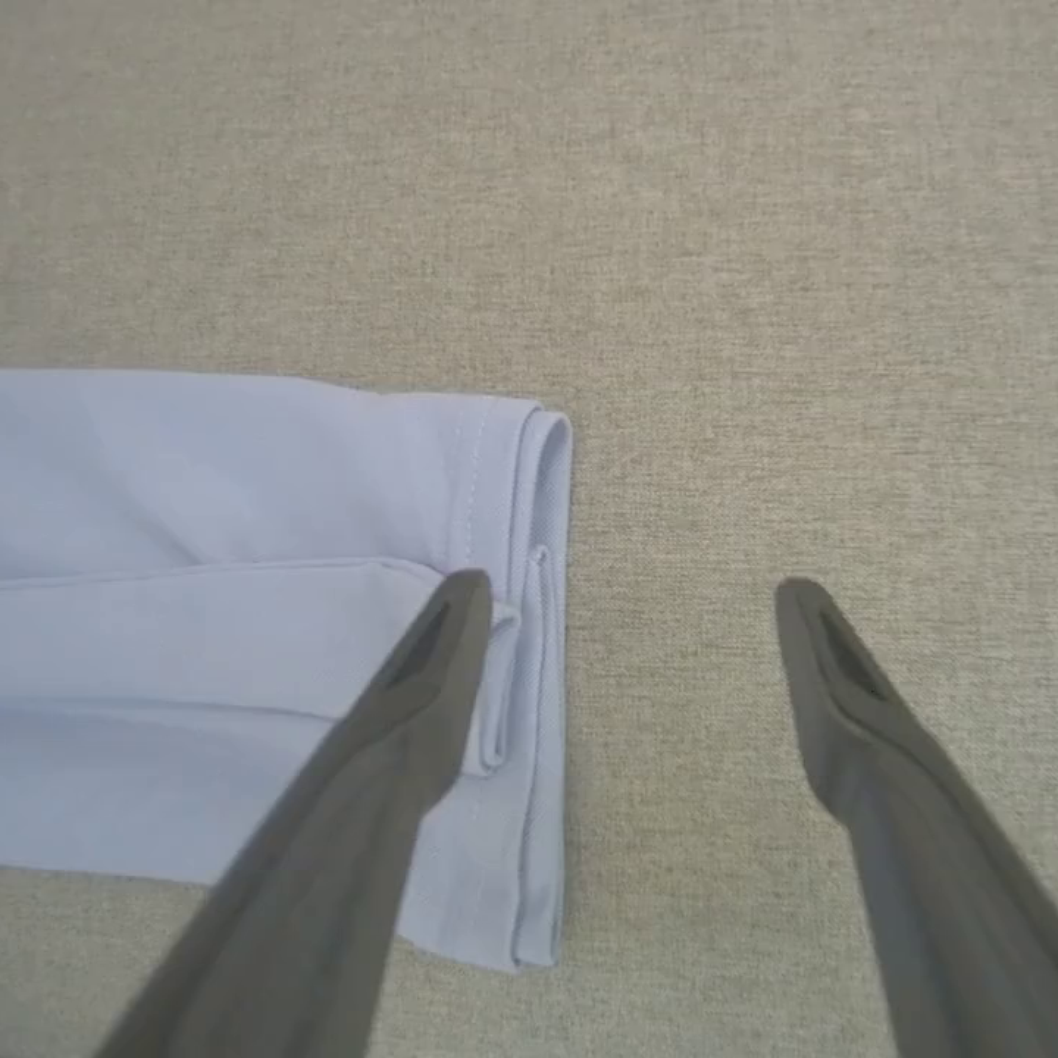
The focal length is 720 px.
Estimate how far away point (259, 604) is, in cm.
17.9
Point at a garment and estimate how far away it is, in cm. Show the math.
Location: (47, 585)
Edges: (104, 872), (124, 371)
Size in pixels = sqrt((124 - 104)^2 + (872 - 371)^2) = 501 px
Real size ≈ 13.2 cm
Depth = focal length * real size / size in pixels = 720 * 13.2 / 501 = 19.0 cm
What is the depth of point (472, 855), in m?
0.170
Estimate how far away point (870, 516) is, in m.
0.176
